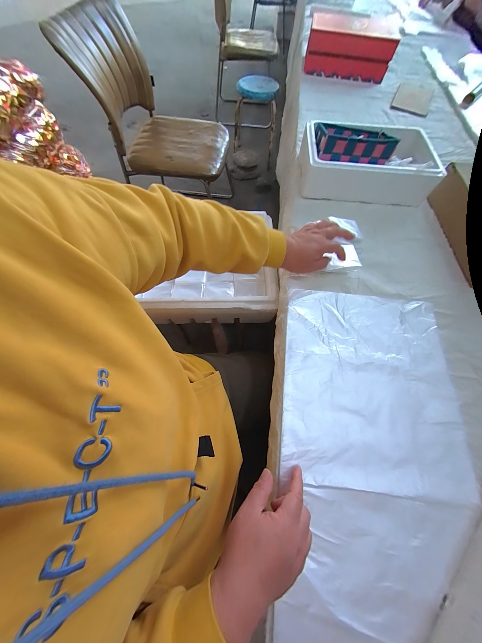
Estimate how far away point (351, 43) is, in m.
0.735
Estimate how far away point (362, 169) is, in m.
0.485
